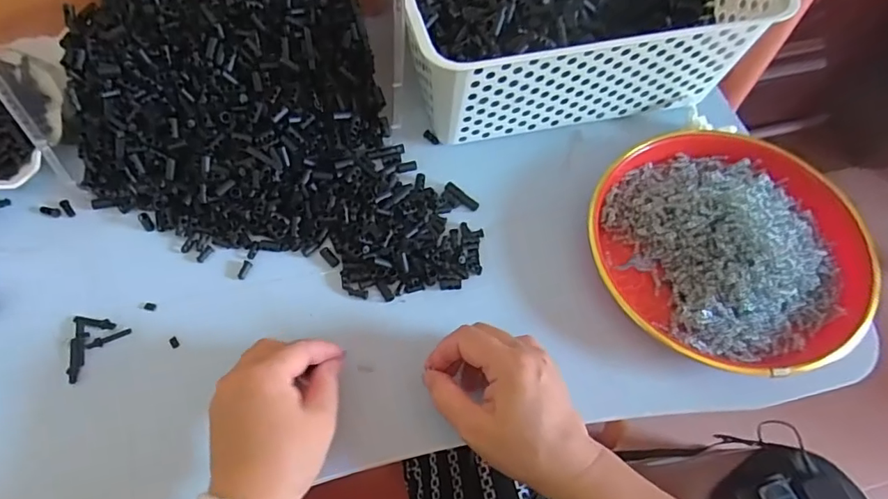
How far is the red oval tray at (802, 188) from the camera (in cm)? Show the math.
Endpoints: (592, 256), (877, 258)
True size ~ 24.0 cm
Size in the image = sqrt((877 - 592)**2 + (258 - 256)**2) = 285 px
Focal length ~ 520 px
Depth = focal length * true size / size in the image = 520 * 24.0 / 285 = 43.8 cm
